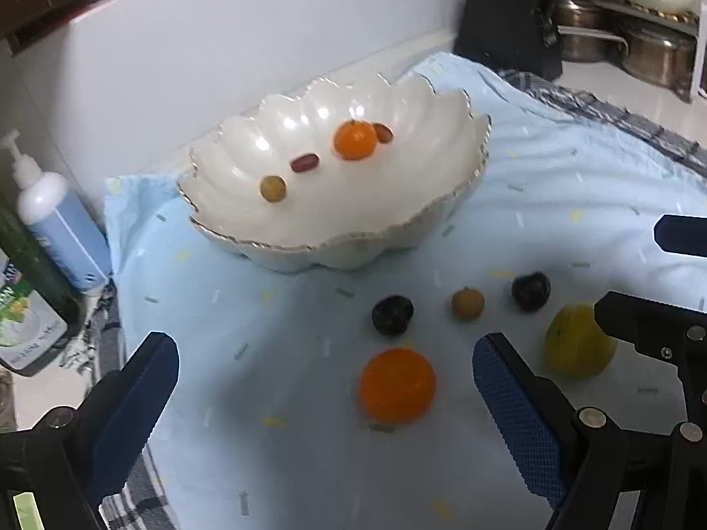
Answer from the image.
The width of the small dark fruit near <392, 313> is 28 millimetres.
